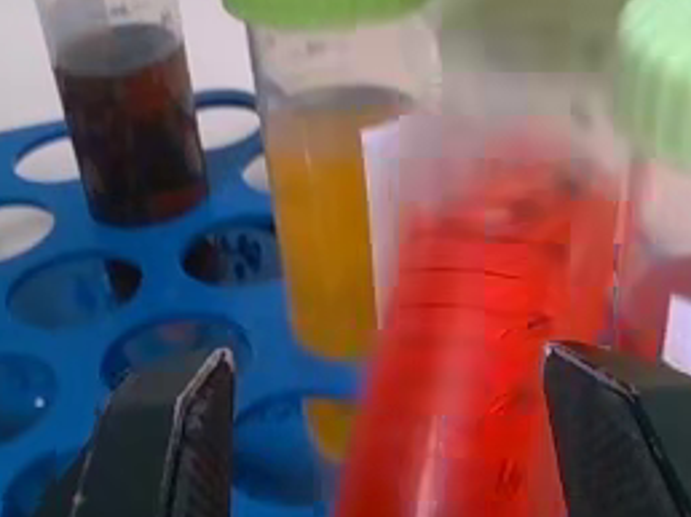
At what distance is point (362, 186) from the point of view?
6.76 inches

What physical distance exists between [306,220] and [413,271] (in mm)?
37

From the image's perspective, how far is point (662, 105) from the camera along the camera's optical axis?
0.373 feet

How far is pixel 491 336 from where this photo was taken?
0.136m

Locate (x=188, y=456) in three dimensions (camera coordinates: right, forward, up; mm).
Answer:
(-12, 82, -16)

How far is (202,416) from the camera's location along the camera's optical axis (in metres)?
0.093

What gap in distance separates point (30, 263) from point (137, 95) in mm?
44

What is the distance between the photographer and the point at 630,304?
0.439 feet

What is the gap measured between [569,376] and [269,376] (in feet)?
0.290

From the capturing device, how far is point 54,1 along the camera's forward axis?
21.0 centimetres

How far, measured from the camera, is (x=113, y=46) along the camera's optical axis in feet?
0.704

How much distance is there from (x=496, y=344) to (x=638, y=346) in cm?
1.8

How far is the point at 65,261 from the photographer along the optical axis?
0.760ft

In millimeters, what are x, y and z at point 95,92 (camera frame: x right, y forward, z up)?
(-51, 220, 34)

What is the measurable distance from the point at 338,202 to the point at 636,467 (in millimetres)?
99

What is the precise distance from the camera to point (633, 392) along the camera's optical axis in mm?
91

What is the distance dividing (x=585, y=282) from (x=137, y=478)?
0.084m

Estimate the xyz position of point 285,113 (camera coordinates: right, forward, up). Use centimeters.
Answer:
(-0.9, 16.7, 2.2)
